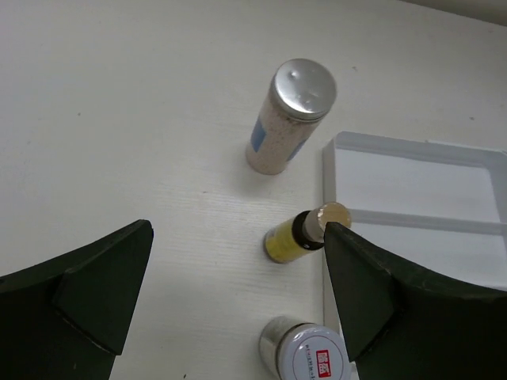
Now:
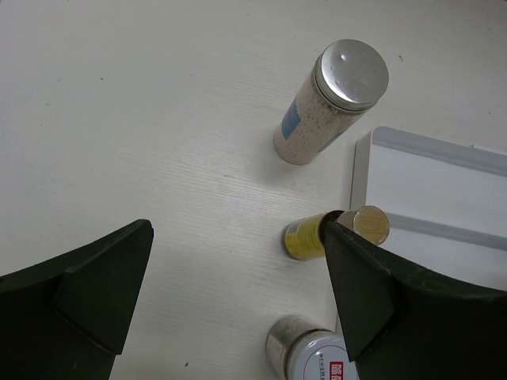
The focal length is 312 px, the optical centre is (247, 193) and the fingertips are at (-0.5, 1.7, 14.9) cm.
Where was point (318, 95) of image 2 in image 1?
[276, 110]
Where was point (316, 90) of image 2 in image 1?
[274, 105]
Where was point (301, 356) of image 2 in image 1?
[289, 349]
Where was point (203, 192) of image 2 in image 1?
[184, 210]
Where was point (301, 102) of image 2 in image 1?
[264, 117]
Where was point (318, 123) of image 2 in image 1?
[281, 134]
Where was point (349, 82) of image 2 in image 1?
[302, 96]
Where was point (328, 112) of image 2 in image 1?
[288, 124]
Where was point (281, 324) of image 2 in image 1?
[271, 326]
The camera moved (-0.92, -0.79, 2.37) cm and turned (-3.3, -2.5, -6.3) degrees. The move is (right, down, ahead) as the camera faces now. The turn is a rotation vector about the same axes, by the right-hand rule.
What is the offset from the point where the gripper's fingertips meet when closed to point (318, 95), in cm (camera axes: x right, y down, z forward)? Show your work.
In image 1: (276, 110)
Lens distortion: small
Corrected for the turn = (276, 110) rotated by (3.3, 2.5, 6.3) degrees = (301, 94)
Shift in x = 301 − 318 = -17 px
Pixels from centre = 301 − 247 = 54 px
Depth = (focal length × move right − pixels from centre × move ahead) / shift = (312 × (-0.92) − 54 × 2.37) / (-17) = (-287.04 − 127.98) / (-17) = -415.02 / (-17) = 24.4 cm
Right of the camera = (x − centre x) × depth / focal length = (318 − 247) × 24.4 / 312 = 5.6 cm
Down from the camera = (y − centre y) × depth / focal length = (95 − 193) × 24.4 / 312 = -7.7 cm
Offset = (right, down, depth) − fingertips = (5.6, -7.7, 24.4) − (-0.5, 1.7, 14.9) = (6.1, -9.4, 9.5) cm
Between the fingers? no
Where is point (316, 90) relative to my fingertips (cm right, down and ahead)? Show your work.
In image 1: (274, 105)
Lens distortion: small
Corrected for the turn = (274, 105) rotated by (3.3, 2.5, 6.3) degrees = (299, 89)
Shift in x = 299 − 316 = -17 px
Pixels from centre = 299 − 247 = 52 px
Depth = (focal length × move right − pixels from centre × move ahead) / shift = (312 × (-0.92) − 52 × 2.37) / (-17) = (-287.04 − 123.24) / (-17) = -410.28 / (-17) = 24.1 cm
Right of the camera = (x − centre x) × depth / focal length = (316 − 247) × 24.1 / 312 = 5.3 cm
Down from the camera = (y − centre y) × depth / focal length = (90 − 193) × 24.1 / 312 = -8.0 cm
Offset = (right, down, depth) − fingertips = (5.3, -8.0, 24.1) − (-0.5, 1.7, 14.9) = (5.8, -9.7, 9.2) cm
Between the fingers? no
